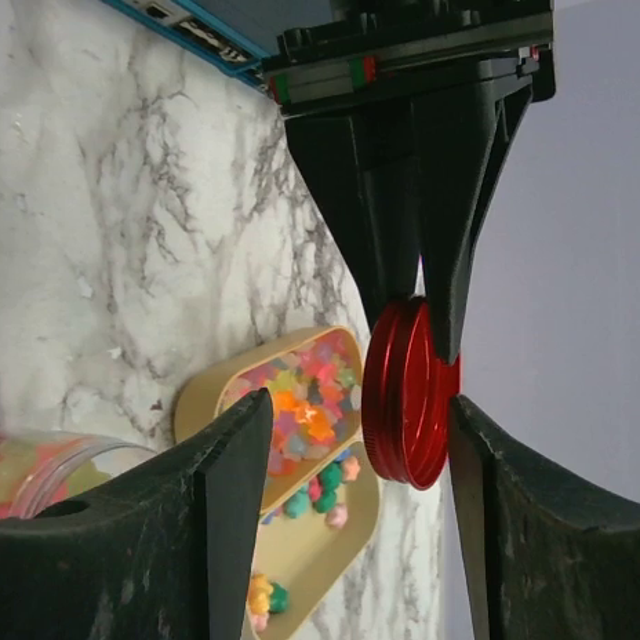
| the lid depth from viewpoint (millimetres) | 159 |
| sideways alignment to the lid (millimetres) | right by 13 |
